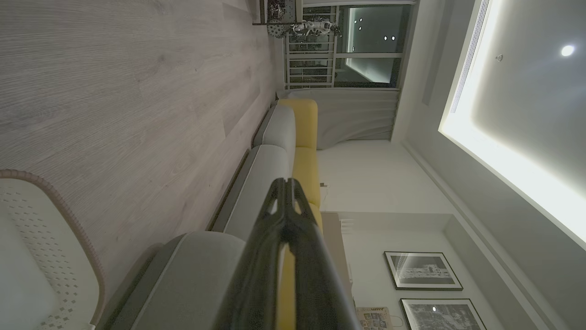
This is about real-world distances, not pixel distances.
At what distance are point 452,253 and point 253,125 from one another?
2542 millimetres

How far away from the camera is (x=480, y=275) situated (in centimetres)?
208.1

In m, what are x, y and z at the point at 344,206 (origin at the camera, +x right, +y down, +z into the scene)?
(0.604, 0.571, 2.561)

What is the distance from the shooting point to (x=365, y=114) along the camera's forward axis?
3.848 metres

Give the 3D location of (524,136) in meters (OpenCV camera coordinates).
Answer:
(2.369, -0.209, 2.155)

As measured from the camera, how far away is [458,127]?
3.042m

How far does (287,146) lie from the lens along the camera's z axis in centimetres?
202.4

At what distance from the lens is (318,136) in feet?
12.584

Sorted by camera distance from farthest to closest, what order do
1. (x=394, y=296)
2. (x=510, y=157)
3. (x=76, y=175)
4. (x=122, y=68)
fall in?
(x=510, y=157), (x=394, y=296), (x=122, y=68), (x=76, y=175)

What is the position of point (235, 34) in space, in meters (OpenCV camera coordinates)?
(-0.394, -0.867, 1.572)

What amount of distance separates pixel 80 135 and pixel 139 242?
0.362 metres

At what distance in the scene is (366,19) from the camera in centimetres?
354.7

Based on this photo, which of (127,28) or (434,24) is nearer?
(127,28)

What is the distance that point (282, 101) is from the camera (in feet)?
9.961

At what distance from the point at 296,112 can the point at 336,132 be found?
114.5cm

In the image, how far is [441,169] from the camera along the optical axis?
318.1cm

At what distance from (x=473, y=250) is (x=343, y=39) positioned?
3405 mm

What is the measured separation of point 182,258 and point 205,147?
1.986 ft

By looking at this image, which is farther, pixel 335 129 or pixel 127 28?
pixel 335 129

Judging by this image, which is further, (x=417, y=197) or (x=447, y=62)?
(x=447, y=62)

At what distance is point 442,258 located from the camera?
91.99 inches

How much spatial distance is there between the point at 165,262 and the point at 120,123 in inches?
15.96

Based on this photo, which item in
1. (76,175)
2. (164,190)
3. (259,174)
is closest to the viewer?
(76,175)
